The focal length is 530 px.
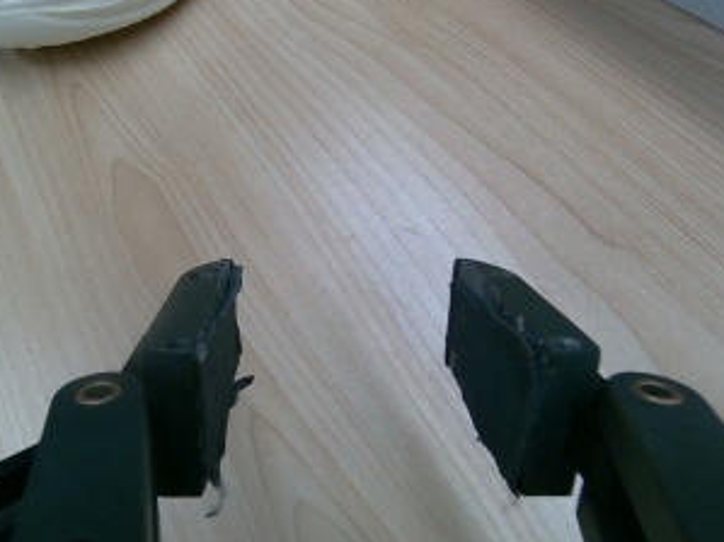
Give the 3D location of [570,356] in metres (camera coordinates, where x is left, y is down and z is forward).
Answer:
(-0.027, 0.011, 0.073)

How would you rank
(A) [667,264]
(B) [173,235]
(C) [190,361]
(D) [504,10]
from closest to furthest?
1. (C) [190,361]
2. (A) [667,264]
3. (B) [173,235]
4. (D) [504,10]

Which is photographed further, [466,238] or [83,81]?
[83,81]

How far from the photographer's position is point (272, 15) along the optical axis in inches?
9.57

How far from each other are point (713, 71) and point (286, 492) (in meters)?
0.209

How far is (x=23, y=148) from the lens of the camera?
22.8cm

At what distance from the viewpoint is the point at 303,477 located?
0.524 ft

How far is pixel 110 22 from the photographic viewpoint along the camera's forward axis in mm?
238

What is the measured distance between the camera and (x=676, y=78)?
205 millimetres

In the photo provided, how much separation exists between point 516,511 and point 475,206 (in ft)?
0.323

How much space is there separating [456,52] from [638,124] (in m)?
0.074

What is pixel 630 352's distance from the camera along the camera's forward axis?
167mm

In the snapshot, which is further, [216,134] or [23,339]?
[216,134]

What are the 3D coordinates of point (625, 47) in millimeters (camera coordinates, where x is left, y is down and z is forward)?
(-100, -86, 213)

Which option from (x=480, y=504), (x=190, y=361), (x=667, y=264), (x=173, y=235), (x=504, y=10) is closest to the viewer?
(x=190, y=361)

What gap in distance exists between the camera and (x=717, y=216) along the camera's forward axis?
0.181 meters

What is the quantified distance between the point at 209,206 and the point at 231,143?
0.100 feet

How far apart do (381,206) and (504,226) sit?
0.142 feet

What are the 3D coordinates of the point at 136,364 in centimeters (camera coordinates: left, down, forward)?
(3.1, 1.3, 6.9)

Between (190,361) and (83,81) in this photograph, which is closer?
(190,361)

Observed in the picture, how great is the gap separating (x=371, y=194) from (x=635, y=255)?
0.292 feet

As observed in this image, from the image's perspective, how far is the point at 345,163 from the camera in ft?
0.673

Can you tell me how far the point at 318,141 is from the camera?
0.211 m
